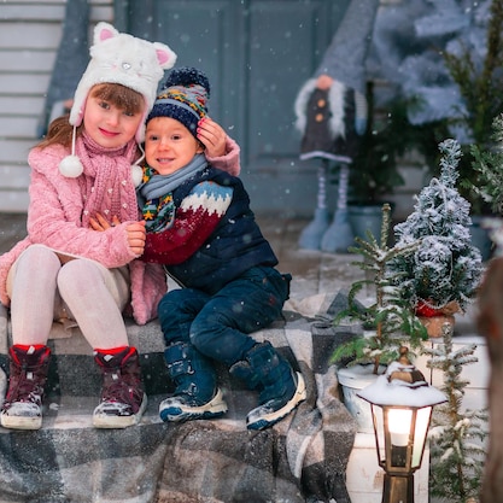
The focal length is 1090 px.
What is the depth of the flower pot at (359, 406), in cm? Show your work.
Endpoints: (367, 365), (360, 432)
Physical span ≈ 23.8 cm
Span in pixels = √((367 − 360)² + (432 − 365)²) = 67 px
Distance from the camera = focal length × physical span ÷ span in pixels = 1090 × 23.8 ÷ 67 = 387.2 cm
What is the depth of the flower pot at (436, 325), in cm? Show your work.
Endpoints: (420, 321), (454, 319)
Physical span ≈ 13.0 cm
Span in pixels = √((454 − 420)² + (321 − 319)²) = 34 px
Distance from the camera = focal length × physical span ÷ span in pixels = 1090 × 13.0 ÷ 34 = 416.8 cm
